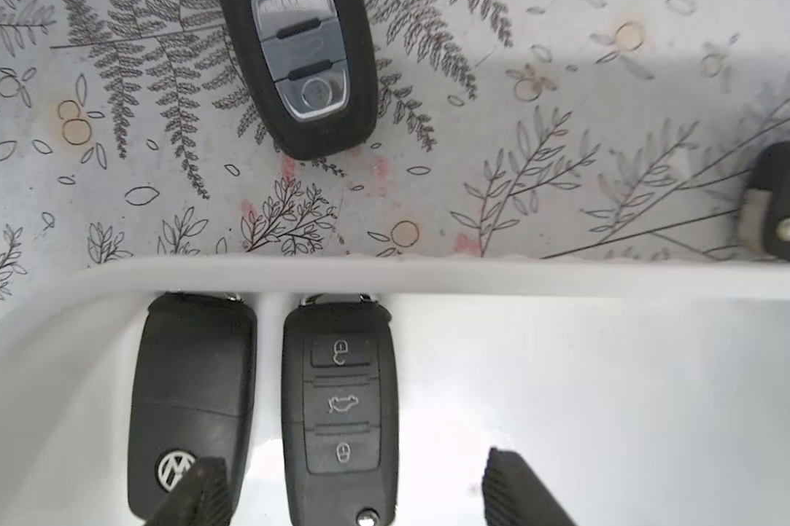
With pixel columns counted from the left edge, is the centre column minus the VW fob @ (189, 400)'s column negative or positive?
a: negative
b: positive
Answer: b
Which way would a fan aimed from the VW fob @ (189, 400) at the car key @ (339, 407) push the air, left or right as seen by the camera?
a: left
b: right
Answer: b
